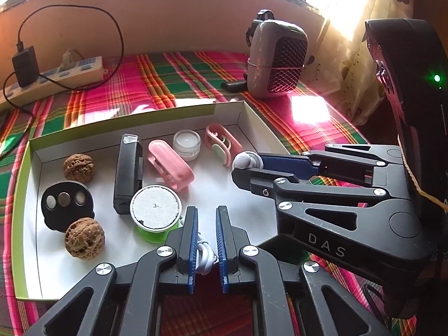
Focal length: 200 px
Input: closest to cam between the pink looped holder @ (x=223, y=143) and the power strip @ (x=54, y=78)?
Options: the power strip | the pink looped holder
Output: the pink looped holder
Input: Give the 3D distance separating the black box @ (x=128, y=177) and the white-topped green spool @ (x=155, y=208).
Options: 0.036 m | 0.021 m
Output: 0.036 m
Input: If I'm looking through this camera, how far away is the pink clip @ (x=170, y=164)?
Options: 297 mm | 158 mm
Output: 158 mm
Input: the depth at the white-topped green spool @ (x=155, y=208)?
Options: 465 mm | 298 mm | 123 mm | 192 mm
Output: 123 mm
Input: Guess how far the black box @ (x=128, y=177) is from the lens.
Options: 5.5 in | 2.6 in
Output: 5.5 in
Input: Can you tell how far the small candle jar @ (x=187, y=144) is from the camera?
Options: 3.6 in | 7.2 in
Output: 7.2 in
